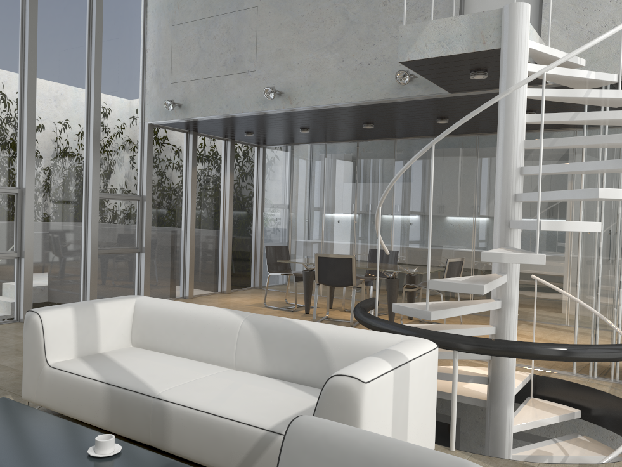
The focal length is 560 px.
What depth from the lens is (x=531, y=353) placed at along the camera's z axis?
318cm

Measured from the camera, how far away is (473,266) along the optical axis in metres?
8.44

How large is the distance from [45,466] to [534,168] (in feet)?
11.6

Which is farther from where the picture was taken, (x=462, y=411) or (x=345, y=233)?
(x=345, y=233)

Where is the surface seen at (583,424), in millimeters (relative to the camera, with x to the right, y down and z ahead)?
(2824, 1985, 5846)

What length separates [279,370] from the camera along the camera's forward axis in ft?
11.4

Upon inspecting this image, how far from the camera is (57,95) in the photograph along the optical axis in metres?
7.15

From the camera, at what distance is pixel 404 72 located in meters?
5.79

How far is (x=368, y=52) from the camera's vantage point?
20.6ft

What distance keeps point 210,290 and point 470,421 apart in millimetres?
4922

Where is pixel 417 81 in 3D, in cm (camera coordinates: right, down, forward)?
(113, -161, 595)

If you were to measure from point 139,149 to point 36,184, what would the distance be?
5.55 feet

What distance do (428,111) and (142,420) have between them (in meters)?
5.00

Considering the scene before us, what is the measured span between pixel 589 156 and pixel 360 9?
2.92 meters

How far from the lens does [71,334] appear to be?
3824mm

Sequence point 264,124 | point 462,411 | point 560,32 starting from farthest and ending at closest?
1. point 264,124
2. point 462,411
3. point 560,32

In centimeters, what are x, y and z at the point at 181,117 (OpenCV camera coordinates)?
(-182, -162, 787)

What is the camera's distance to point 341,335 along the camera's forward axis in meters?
3.31

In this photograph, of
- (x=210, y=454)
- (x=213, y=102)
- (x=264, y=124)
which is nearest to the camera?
(x=210, y=454)

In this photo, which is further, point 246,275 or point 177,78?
point 246,275

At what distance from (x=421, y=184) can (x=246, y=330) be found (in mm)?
5779

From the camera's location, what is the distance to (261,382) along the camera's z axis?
334cm

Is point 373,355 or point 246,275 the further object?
point 246,275
